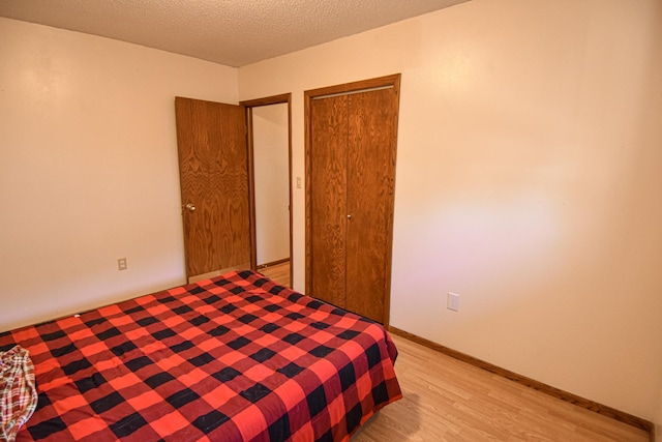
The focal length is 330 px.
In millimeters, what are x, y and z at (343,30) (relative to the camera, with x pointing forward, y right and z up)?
(2537, 101, 1482)

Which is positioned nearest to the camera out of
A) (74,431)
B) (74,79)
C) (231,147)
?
(74,431)

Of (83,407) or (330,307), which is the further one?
(330,307)

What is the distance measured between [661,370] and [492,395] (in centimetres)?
84

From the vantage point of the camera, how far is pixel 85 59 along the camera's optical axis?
2.66 meters

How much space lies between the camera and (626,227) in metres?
1.70

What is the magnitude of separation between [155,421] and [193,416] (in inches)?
4.9

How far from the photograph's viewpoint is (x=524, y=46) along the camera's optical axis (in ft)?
6.19

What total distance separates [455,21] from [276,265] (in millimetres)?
3295

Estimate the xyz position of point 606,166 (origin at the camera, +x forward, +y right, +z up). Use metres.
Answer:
(1.72, 1.45, 0.29)

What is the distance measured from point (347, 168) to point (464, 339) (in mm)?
1614

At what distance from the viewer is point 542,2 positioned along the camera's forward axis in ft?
5.93

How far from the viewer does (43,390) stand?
1.26 m

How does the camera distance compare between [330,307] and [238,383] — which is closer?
[238,383]

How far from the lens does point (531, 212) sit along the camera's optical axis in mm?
1968

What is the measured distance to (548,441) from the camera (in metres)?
1.67

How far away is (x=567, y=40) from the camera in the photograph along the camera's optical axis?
69.2 inches

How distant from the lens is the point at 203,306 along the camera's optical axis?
1991 millimetres

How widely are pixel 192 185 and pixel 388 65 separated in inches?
84.6

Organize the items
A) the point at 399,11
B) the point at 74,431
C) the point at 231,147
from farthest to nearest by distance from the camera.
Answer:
1. the point at 231,147
2. the point at 399,11
3. the point at 74,431

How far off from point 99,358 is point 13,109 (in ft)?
7.05

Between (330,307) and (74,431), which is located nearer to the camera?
(74,431)

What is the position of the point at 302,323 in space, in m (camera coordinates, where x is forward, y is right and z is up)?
(1.78, -0.16, -0.56)
